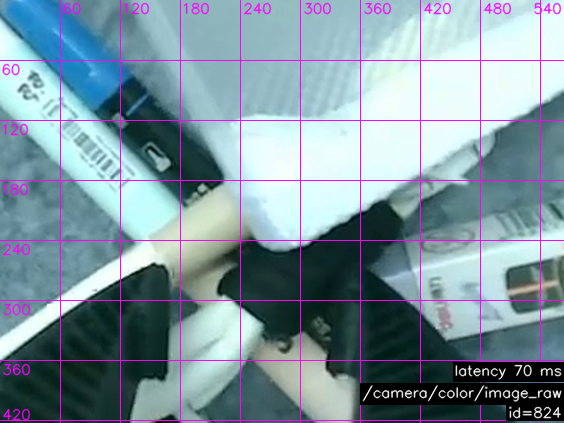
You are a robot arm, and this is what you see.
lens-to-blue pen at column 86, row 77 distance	4.9 in
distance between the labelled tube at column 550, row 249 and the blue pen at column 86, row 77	3.4 in
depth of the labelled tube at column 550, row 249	5.0 in
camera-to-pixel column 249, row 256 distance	5.1 in
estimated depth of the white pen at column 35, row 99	5.0 in
